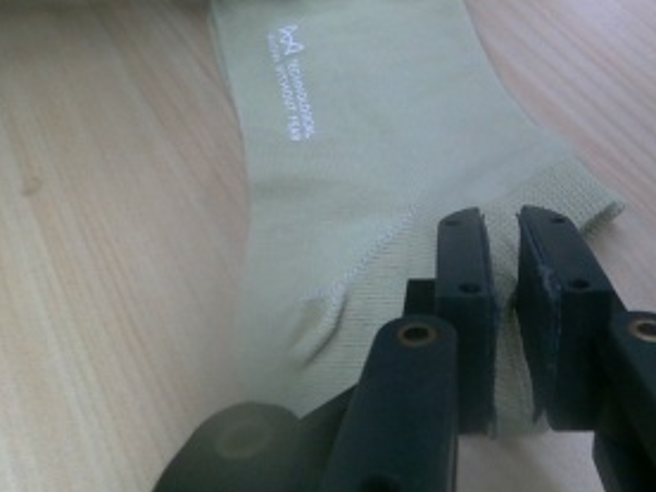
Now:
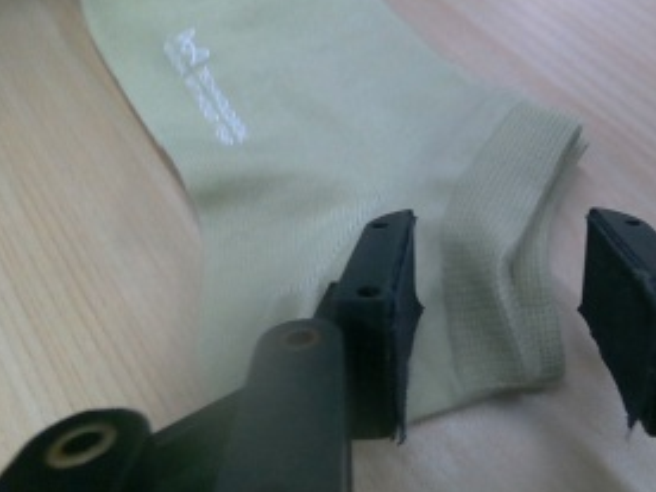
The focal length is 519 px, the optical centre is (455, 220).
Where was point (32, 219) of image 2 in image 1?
[90, 249]
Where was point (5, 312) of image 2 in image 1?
[65, 338]
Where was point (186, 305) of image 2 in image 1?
[223, 343]
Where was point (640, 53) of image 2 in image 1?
out of view
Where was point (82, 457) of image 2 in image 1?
on the gripper
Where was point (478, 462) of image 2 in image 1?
out of view
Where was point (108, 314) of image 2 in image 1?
[153, 347]
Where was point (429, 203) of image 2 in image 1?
hidden
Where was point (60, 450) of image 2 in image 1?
on the gripper
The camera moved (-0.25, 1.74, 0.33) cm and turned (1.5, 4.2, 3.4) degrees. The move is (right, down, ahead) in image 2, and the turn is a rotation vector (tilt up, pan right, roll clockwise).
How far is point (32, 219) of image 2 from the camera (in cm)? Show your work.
In image 1: (90, 249)
Lens distortion: small
Corrected for the turn = (90, 249) rotated by (-1.5, -4.2, -3.4) degrees = (32, 289)
Disparity in y = 289 - 219 = 70 px
Pixels from centre = 289 - 220 = 69 px
Depth = (focal length * move down - pixels from centre * move ahead) / disparity = (519 * 1.74 - 69 * 0.33) / 70 = (903.06 - 22.77) / 70 = 880.29 / 70 = 12.6 cm
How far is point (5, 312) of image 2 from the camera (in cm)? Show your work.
In image 1: (65, 338)
Lens distortion: small
Corrected for the turn = (65, 338) rotated by (-1.5, -4.2, -3.4) degrees = (8, 386)
Disparity in y = 386 - 312 = 74 px
Pixels from centre = 386 - 220 = 166 px
Depth = (focal length * move down - pixels from centre * move ahead) / disparity = (519 * 1.74 - 166 * 0.33) / 74 = (903.06 - 54.78) / 74 = 848.28 / 74 = 11.5 cm
